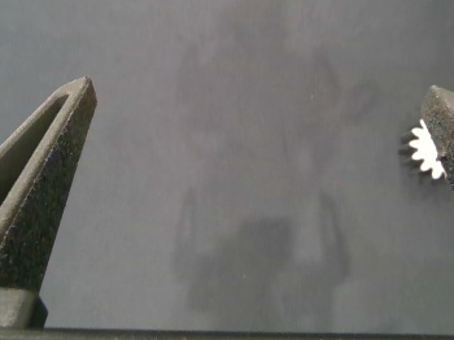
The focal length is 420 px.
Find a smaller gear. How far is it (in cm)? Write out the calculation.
Position in the image: (424, 155)
Edge pixels: (413, 129), (435, 178)
Size in the image = sqrt((435 - 413)**2 + (178 - 129)**2) = 54 px
Physical size ~ 4.4 cm
Distance from the camera = focal length * physical size / size in the image = 420 * 4.4 / 54 = 34.2 cm
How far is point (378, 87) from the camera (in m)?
0.354
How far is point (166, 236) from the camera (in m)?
0.343
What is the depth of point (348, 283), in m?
0.323
